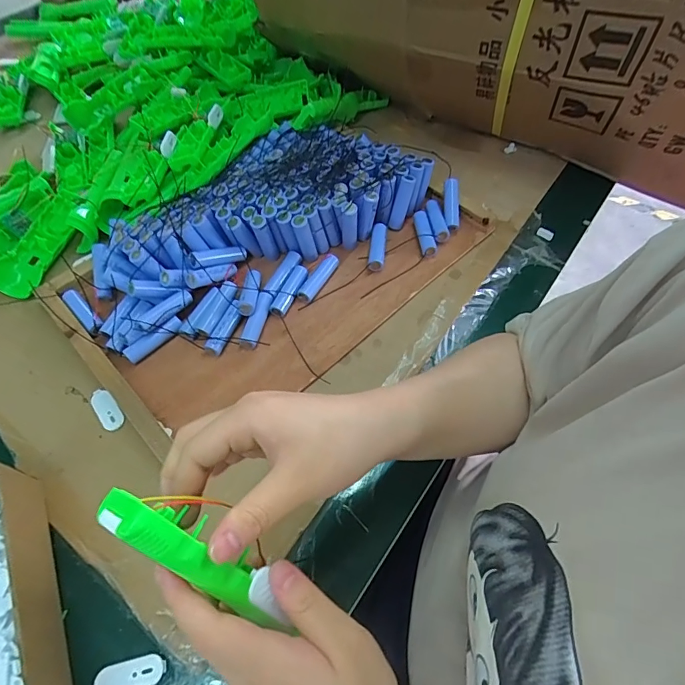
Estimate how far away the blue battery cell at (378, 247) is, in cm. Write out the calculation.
Endpoints: (380, 222), (374, 271)
True span ≈ 5.9 cm
Span in pixels = √((380 − 374)² + (271 − 222)²) = 49 px
Focal length ≈ 440 px
Depth = focal length × true span / span in pixels = 440 × 5.9 / 49 = 53.0 cm
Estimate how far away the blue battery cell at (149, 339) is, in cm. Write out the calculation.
Endpoints: (127, 359), (181, 321)
True span ≈ 7.1 cm
Span in pixels = √((181 − 127)² + (359 − 321)²) = 66 px
Depth = focal length × true span / span in pixels = 440 × 7.1 / 66 = 47.3 cm
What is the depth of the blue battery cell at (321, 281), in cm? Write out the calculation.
Endpoints: (335, 255), (302, 299)
True span ≈ 6.3 cm
Span in pixels = √((335 − 302)² + (299 − 255)²) = 55 px
Depth = focal length × true span / span in pixels = 440 × 6.3 / 55 = 50.4 cm
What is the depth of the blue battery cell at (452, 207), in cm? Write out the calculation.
Endpoints: (451, 177), (450, 230)
True span ≈ 6.8 cm
Span in pixels = √((451 − 450)² + (230 − 177)²) = 53 px
Depth = focal length × true span / span in pixels = 440 × 6.8 / 53 = 56.5 cm
